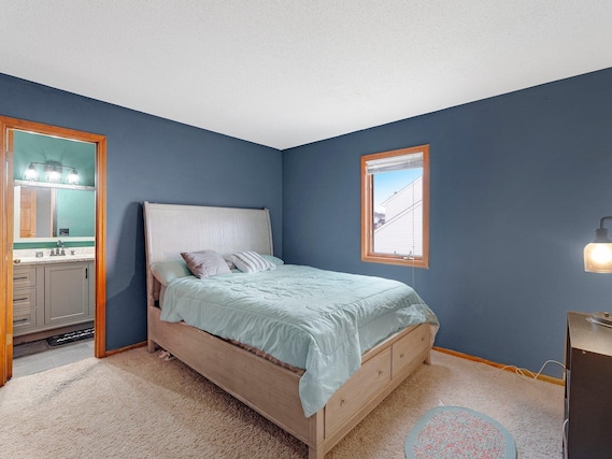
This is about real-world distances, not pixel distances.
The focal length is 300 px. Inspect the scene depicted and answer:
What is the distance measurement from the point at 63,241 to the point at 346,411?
13.9 ft

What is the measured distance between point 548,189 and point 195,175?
3.63 m

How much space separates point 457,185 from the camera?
300cm

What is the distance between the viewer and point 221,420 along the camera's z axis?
2022 millimetres

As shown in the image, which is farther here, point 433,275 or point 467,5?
point 433,275

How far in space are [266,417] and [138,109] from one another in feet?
10.4

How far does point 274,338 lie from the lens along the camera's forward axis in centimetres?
180

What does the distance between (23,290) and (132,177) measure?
177 cm

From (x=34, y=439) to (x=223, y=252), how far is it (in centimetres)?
226

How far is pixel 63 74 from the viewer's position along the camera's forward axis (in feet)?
8.18

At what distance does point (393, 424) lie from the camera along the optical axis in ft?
6.45

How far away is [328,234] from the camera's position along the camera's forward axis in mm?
4124

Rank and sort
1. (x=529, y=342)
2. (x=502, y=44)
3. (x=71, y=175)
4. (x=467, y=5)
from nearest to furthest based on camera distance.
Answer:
(x=467, y=5) → (x=502, y=44) → (x=529, y=342) → (x=71, y=175)

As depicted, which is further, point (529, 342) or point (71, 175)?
point (71, 175)

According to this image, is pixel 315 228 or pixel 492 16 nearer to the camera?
pixel 492 16

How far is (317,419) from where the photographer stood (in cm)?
160

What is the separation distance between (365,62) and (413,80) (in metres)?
0.51

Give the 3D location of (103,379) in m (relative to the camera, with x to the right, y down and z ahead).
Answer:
(-1.70, 1.27, 2.56)

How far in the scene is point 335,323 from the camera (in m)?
1.83

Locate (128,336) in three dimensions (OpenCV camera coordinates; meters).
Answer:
(-1.87, 1.14, 3.20)

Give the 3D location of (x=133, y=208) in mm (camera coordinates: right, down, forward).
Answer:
(-1829, -230, 3231)

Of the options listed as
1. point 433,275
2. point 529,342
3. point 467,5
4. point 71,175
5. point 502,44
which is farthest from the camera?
point 71,175

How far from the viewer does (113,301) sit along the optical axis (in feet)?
10.2
